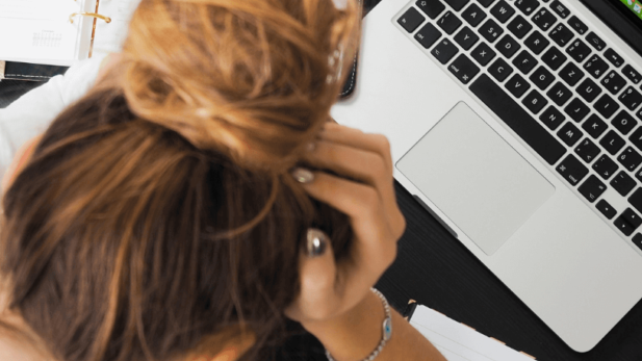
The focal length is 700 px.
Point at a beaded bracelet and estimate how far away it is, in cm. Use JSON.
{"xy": [381, 342], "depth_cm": 45.8}
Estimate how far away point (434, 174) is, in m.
0.575
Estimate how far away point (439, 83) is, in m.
0.585
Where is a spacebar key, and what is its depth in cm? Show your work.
Location: (517, 119)
Edges: (474, 80), (559, 157)
Size in the image = sqrt((559 - 474)^2 + (157 - 80)^2) = 115 px
Physical size ≈ 9.4 cm
Distance from the camera = focal length * physical size / size in the image = 700 * 9.4 / 115 = 57.2 cm
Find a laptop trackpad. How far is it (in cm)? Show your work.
Location: (476, 178)
Edges: (426, 134), (523, 222)
Size in the image = sqrt((523 - 426)^2 + (222 - 134)^2) = 131 px
Physical size ≈ 10.7 cm
Distance from the camera = focal length * physical size / size in the image = 700 * 10.7 / 131 = 57.2 cm
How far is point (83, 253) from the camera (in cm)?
29.5
